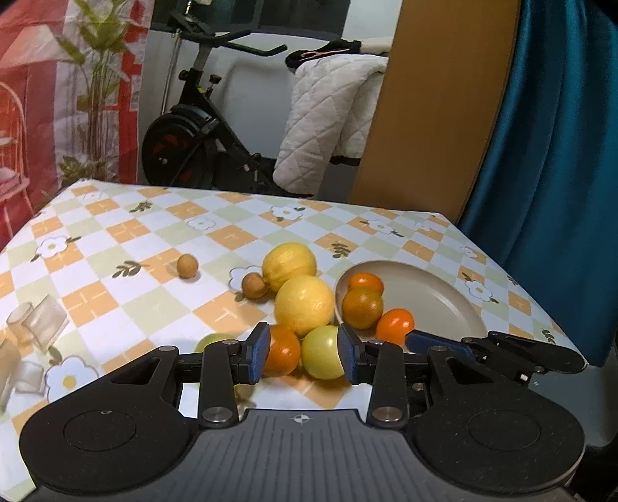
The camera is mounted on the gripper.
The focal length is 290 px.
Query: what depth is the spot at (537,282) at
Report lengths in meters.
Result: 0.484 m.
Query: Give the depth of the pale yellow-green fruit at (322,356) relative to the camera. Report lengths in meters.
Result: 0.223 m.
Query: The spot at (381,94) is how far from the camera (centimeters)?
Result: 61.8 cm.
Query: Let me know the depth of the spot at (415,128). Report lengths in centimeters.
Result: 63.4 cm.
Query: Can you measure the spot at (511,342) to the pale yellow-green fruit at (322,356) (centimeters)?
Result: 14.9 cm.
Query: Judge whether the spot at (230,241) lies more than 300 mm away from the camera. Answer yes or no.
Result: Yes.
